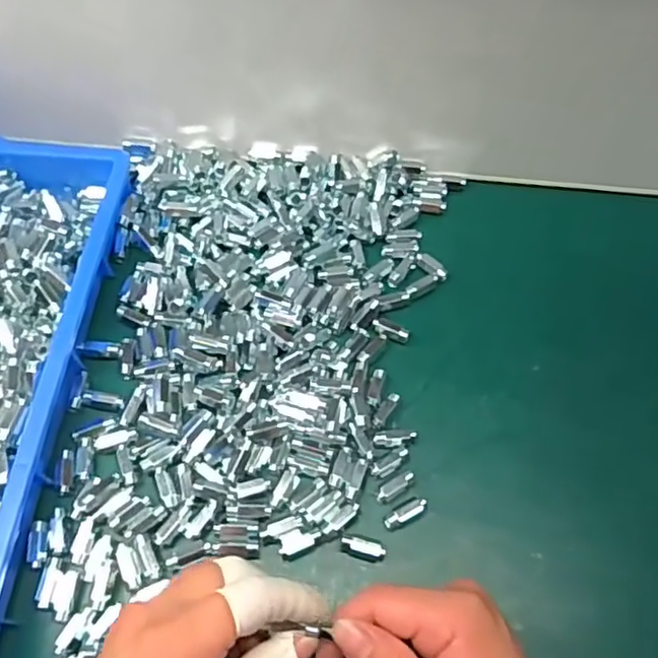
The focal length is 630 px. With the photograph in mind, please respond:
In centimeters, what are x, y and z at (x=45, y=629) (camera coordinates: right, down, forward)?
(-16.2, 17.1, 35.3)

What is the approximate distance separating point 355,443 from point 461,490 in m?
0.077

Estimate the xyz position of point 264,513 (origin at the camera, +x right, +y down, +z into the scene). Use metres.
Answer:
(-0.040, 0.114, 0.387)

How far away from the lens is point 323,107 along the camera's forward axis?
1.652ft

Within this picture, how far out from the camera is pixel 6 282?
1.429ft

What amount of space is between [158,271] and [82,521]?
0.189m

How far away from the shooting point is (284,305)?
0.453 meters

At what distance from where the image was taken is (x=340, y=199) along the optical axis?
0.504m

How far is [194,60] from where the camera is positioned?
0.492 m

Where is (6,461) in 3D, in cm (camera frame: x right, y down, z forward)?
(-19.3, 7.9, 37.1)

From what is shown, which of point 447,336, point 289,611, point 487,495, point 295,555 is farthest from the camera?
point 447,336

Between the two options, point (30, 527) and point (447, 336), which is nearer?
point (30, 527)

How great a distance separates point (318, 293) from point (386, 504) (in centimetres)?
15.6

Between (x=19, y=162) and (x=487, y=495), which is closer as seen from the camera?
(x=487, y=495)

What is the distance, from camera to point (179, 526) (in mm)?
382

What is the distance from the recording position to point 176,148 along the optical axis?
0.525 m

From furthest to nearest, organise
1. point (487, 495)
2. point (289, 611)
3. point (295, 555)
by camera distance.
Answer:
point (487, 495), point (295, 555), point (289, 611)

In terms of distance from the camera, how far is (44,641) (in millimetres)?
349

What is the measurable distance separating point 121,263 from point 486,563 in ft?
1.100

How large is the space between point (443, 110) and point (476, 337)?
0.588 ft

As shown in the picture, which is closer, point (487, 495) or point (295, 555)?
point (295, 555)

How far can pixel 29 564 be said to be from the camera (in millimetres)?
369

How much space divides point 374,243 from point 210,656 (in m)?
0.325
